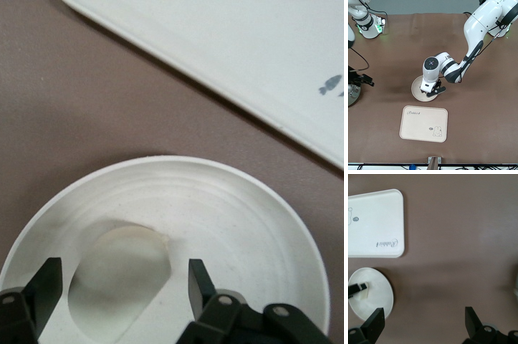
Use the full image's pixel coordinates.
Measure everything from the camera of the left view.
- Gripper needs to face the pale bun at pixel column 118, row 272. What's the shift across and up/down (centimeters)?
- 0.3 cm left; 0.8 cm up
- For this image, determine the depth of the pale bun at pixel column 118, row 272.
[A] 10.6 cm
[B] 22.7 cm
[C] 15.5 cm
[D] 7.3 cm
- C
